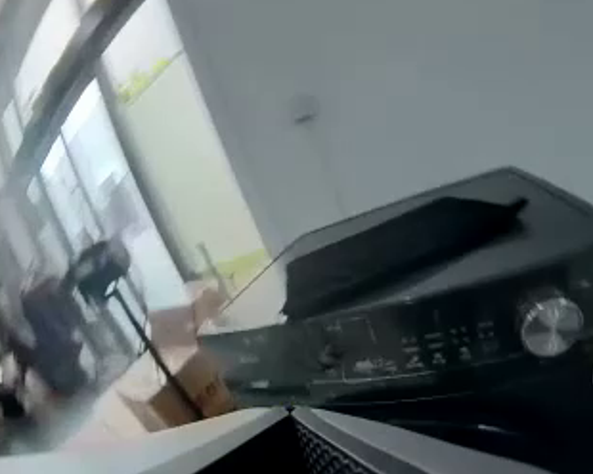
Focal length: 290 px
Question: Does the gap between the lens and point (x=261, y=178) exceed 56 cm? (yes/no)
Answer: yes

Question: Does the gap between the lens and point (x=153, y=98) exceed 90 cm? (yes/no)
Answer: yes

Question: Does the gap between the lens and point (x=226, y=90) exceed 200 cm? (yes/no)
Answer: no

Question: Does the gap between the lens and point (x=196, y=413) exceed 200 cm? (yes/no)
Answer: no

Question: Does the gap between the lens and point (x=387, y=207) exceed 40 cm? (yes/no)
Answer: yes

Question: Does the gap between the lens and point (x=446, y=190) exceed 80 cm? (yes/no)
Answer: no

